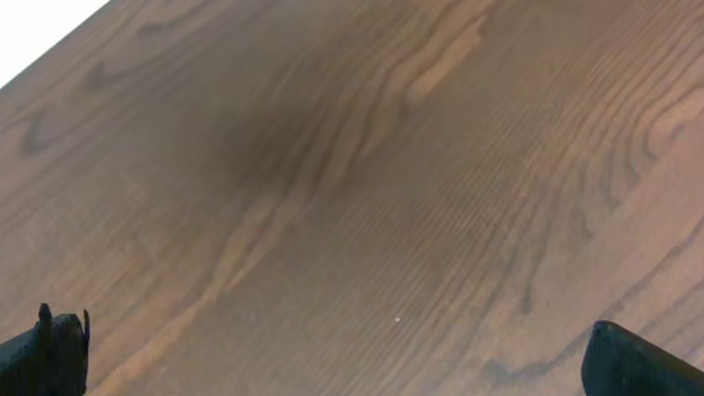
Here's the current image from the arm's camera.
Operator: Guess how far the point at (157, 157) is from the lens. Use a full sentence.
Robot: The distance from the camera to the point at (157, 157) comes out to 46.5 cm.
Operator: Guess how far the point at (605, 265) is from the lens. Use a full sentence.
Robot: The distance from the camera to the point at (605, 265) comes out to 38.6 cm.
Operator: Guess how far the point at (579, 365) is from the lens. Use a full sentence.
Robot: The distance from the camera to the point at (579, 365) comes out to 36.5 cm.
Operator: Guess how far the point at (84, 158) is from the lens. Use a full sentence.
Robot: The distance from the camera to the point at (84, 158) comes out to 47.4 cm.
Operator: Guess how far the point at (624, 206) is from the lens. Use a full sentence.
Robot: The distance from the camera to the point at (624, 206) comes out to 40.0 cm.
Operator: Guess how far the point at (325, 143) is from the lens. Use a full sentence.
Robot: The distance from the camera to the point at (325, 143) comes out to 44.9 cm.
